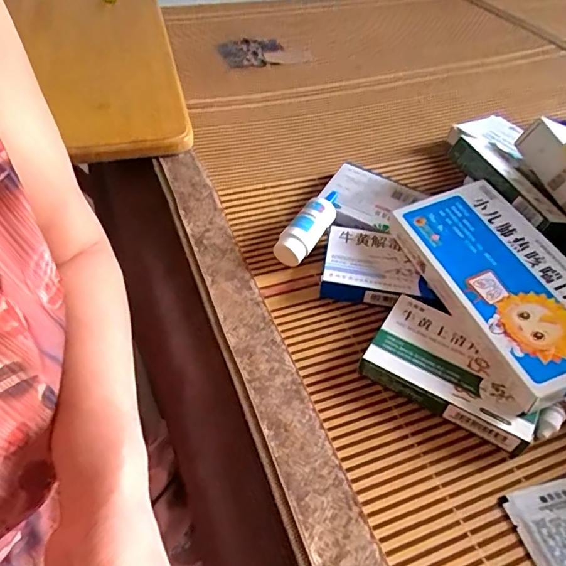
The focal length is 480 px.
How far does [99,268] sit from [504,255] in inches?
13.21

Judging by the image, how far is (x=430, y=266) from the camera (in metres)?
0.418

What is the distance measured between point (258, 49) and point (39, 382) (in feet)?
2.218

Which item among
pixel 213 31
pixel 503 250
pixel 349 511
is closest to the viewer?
pixel 349 511

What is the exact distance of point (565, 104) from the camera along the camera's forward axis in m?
0.728

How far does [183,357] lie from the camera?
41.1 cm

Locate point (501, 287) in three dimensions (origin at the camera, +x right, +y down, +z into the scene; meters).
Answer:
(0.179, 0.004, 0.393)

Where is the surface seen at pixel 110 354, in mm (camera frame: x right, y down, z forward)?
(-112, 46, 308)

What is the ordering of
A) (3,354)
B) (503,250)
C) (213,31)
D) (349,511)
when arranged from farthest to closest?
(213,31)
(503,250)
(349,511)
(3,354)

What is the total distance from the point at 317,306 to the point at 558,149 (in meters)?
0.284

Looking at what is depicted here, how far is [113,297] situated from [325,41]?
23.23 inches

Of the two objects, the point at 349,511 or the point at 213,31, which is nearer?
the point at 349,511

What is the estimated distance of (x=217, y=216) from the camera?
50.0cm

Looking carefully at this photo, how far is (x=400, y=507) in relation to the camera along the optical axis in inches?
12.62

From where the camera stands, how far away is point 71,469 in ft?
0.822

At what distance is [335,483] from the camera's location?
32.9 cm

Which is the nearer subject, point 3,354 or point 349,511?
point 3,354

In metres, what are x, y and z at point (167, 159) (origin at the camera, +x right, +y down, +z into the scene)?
(-0.132, -0.142, 0.546)

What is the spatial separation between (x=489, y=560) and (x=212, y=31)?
92.0cm

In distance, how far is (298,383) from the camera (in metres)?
0.382

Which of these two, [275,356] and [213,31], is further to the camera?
[213,31]

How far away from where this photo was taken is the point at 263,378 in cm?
38.2

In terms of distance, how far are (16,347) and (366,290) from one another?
283mm
